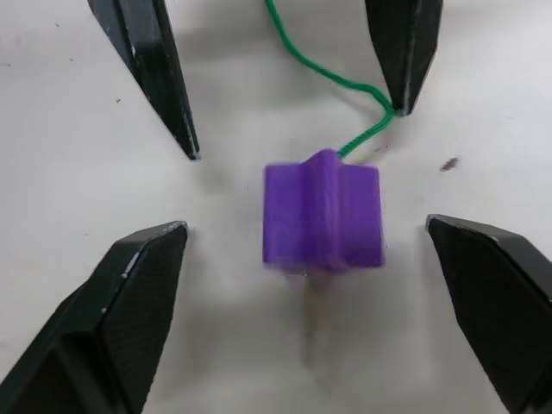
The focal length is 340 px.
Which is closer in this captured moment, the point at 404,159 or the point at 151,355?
the point at 151,355

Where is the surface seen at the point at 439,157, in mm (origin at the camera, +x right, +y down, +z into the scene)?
(55, -16, 113)

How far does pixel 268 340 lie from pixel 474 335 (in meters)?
0.053

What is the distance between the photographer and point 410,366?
0.091 m

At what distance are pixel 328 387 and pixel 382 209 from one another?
55 mm

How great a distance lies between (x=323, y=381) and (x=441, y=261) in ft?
0.155

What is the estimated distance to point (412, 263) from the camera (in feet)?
0.333

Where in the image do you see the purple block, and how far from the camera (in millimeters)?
(323, 211), 83 millimeters

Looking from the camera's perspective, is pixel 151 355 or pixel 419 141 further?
pixel 419 141

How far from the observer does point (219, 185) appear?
0.111 metres

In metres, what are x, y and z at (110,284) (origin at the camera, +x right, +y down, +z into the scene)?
(-0.031, 0.015, 0.063)

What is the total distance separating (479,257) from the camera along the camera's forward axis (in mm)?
76

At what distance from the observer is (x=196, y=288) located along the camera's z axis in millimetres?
101

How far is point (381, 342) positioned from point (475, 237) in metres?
0.039

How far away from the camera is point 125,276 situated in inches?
2.55

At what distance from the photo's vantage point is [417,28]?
88mm

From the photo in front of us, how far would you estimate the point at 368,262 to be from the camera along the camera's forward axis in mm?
81
